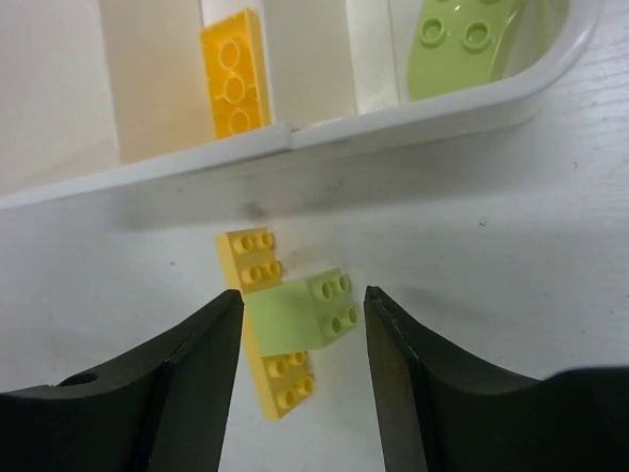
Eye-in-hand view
The camera is separated from the point at <275, 187> by 22.7 centimeters.
The distance between the lens and the light green brick seen at <312, 308> is 18.5 centimeters.
Comparing the point at <139, 89> and the white tray seen at <401, 120>, the more distant object is the point at <139, 89>.
Measured point to point, the white tray seen at <401, 120> and the light green brick seen at <312, 308> are 11.1 centimeters apart.
Of the point at <337, 317> and the point at <589, 343>, the one farther from the camera is the point at <337, 317>.
Of the point at <362, 117> and the point at <557, 155>, the one farther from the camera is the point at <557, 155>.
